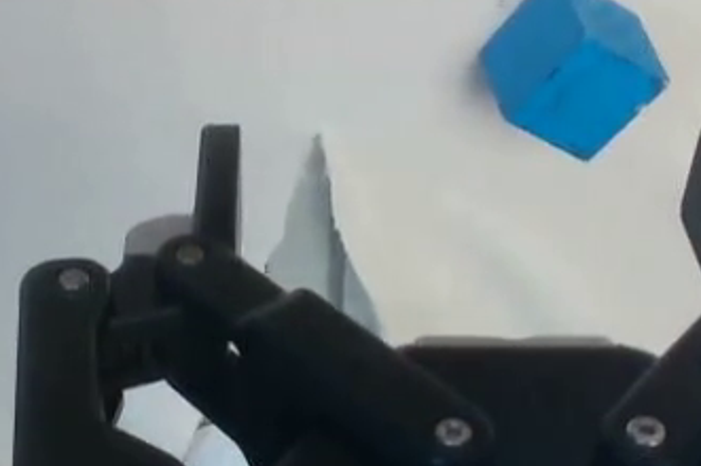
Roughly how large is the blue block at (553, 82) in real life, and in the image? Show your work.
Actual size ≈ 7.1 cm
Edges: (514, 123), (627, 9)
Size in pixels = √((627 − 514)² + (123 − 9)²) = 161 px
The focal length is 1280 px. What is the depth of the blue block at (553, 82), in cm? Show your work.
Depth = focal length × actual size ÷ size in pixels = 1280 × 7.1 ÷ 161 = 56.4 cm
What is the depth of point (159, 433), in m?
0.725
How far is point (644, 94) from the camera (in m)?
0.530
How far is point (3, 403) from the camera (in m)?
0.714
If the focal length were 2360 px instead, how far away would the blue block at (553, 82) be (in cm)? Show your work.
Depth = focal length × actual size ÷ size in pixels = 2360 × 7.1 ÷ 161 = 104.1 cm
